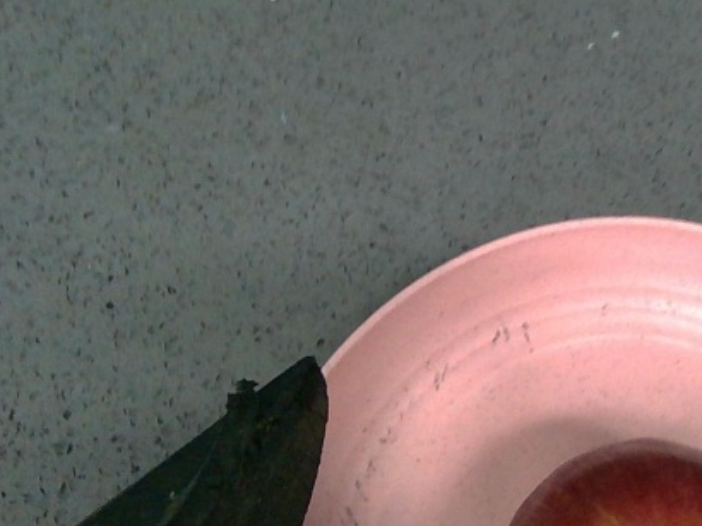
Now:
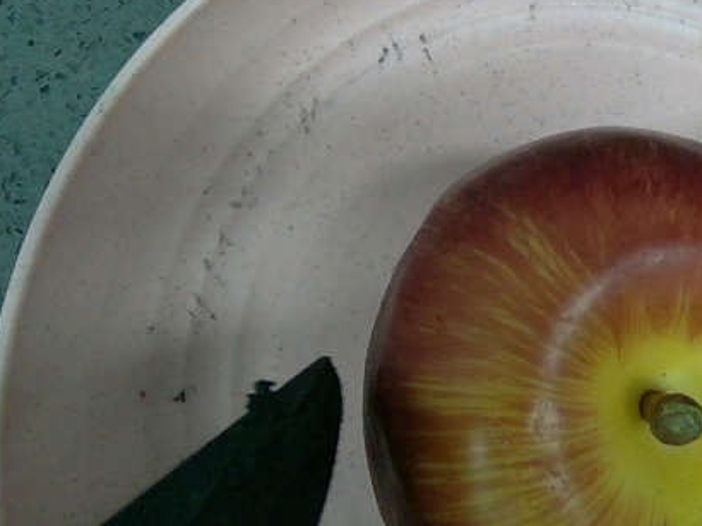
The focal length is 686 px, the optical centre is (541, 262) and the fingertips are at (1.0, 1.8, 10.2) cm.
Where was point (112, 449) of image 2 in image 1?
out of view
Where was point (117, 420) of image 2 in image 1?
out of view
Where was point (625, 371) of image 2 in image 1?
out of view
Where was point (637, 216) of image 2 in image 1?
[679, 521]
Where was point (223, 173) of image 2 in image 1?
[377, 417]
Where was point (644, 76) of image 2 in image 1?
[682, 363]
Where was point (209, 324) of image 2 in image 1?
out of view
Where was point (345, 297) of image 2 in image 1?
[451, 518]
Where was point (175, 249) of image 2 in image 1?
[338, 471]
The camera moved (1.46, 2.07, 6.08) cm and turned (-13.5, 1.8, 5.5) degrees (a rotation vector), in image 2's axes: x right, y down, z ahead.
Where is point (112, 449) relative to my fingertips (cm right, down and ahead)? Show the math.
Same point in image 1: out of view, so can't triangulate
Depth by eye ≈ 12.5 cm
Right of the camera = (x - centre x) * depth / focal length = (112 - 541) * 12.5 / 686 = -7.8 cm
Down from the camera = (y - centre y) * depth / focal length = (449 - 262) * 12.5 / 686 = 3.4 cm
Offset = (right, down, depth) - fingertips = (-7.8, 3.4, 12.5) - (1.0, 1.8, 10.2) = (-8.8, 1.6, 2.3) cm
Between the fingers? no
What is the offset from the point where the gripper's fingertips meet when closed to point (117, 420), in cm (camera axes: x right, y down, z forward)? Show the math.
Same point in image 1: out of view, so can't triangulate
Depth by eye ≈ 12.6 cm
Right of the camera = (x - centre x) * depth / focal length = (117 - 541) * 12.6 / 686 = -7.8 cm
Down from the camera = (y - centre y) * depth / focal length = (420 - 262) * 12.6 / 686 = 2.9 cm
Offset = (right, down, depth) - fingertips = (-7.8, 2.9, 12.6) - (1.0, 1.8, 10.2) = (-8.8, 1.1, 2.4) cm
Between the fingers? no
